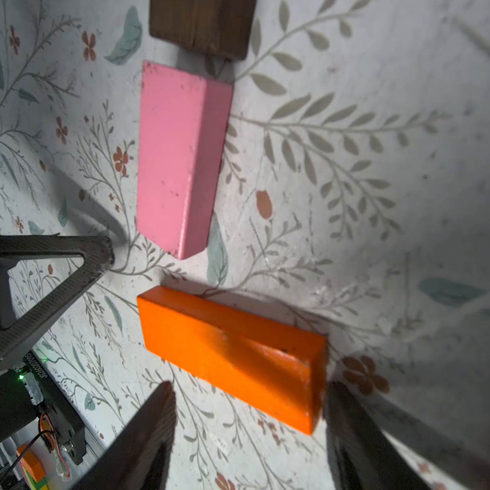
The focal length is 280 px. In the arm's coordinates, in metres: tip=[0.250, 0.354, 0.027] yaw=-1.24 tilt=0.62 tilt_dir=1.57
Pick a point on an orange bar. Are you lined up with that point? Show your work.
Orange bar: at (258, 358)
Going straight down, the gripper lands at: (261, 389)
Gap right in the picture ≈ -0.001 m
Gap up in the picture ≈ 0.012 m
Picture right, in the arm's axes = (cos(yaw), sin(yaw)) = (cos(-1.24), sin(-1.24)) = (0.325, -0.946)
Picture up, in the arm's axes = (-sin(yaw), cos(yaw)) = (0.946, 0.325)
Move = gap right × picture right + gap up × picture up = -0.001 × (0.325, -0.946) + 0.012 × (0.946, 0.325) = (0.011, 0.005) m
Goal = tip + move = (0.250, 0.354) + (0.011, 0.005) = (0.261, 0.359) m
Length of the move = √(0.011² + 0.005²) = 0.012 m
Lined up (within 0.02 m)? 0.012 < 0.02, so yes
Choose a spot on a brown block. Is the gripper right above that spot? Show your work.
Brown block: at (209, 26)
Going straight down, the gripper lands at: (261, 389)
Gap right in the picture ≈ -0.015 m
Gap up in the picture ≈ 0.107 m
Picture right, in the arm's axes = (cos(yaw), sin(yaw)) = (cos(-1.24), sin(-1.24)) = (0.325, -0.946)
Picture up, in the arm's axes = (-sin(yaw), cos(yaw)) = (0.946, 0.325)
Move = gap right × picture right + gap up × picture up = -0.015 × (0.325, -0.946) + 0.107 × (0.946, 0.325) = (0.096, 0.049) m
Goal = tip + move = (0.250, 0.354) + (0.096, 0.049) = (0.346, 0.403) m
Length of the move = √(0.096² + 0.049²) = 0.108 m
Lined up (within 0.02 m)? 0.108 ≥ 0.02, so no
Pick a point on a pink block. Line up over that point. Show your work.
Pink block: at (185, 103)
Going straight down, the gripper lands at: (261, 389)
Gap right in the picture ≈ -0.026 m
Gap up in the picture ≈ 0.089 m
Picture right, in the arm's axes = (cos(yaw), sin(yaw)) = (cos(-1.24), sin(-1.24)) = (0.325, -0.946)
Picture up, in the arm's axes = (-sin(yaw), cos(yaw)) = (0.946, 0.325)
Move = gap right × picture right + gap up × picture up = -0.026 × (0.325, -0.946) + 0.089 × (0.946, 0.325) = (0.076, 0.054) m
Goal = tip + move = (0.250, 0.354) + (0.076, 0.054) = (0.326, 0.408) m
Length of the move = √(0.076² + 0.054²) = 0.093 m
Lined up before the move (within 0.02 m)? 0.093 ≥ 0.02, so no
